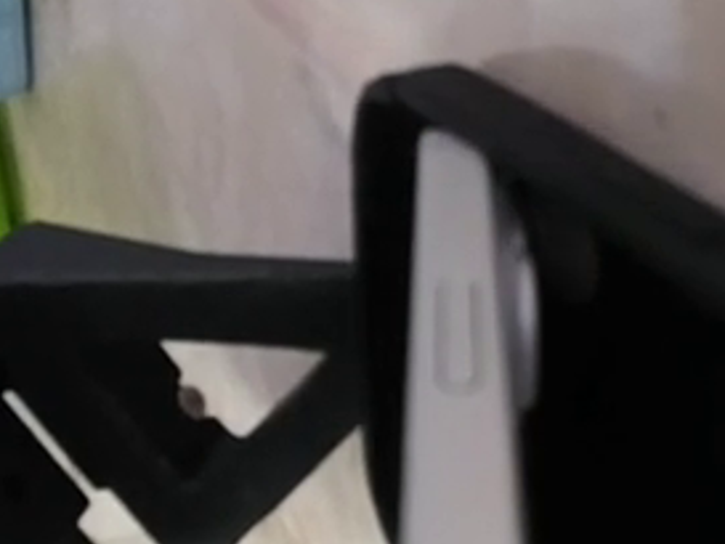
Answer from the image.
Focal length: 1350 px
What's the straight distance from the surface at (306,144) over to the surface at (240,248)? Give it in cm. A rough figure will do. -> 5cm
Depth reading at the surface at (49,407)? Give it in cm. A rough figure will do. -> 23cm
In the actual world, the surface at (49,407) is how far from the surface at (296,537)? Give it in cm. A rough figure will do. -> 7cm
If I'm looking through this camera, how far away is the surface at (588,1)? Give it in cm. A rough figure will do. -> 14cm
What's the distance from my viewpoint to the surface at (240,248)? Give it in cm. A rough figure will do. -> 26cm
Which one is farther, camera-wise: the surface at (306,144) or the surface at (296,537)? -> the surface at (296,537)
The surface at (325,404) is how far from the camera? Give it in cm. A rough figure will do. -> 21cm
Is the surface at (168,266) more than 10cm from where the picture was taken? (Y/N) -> Y
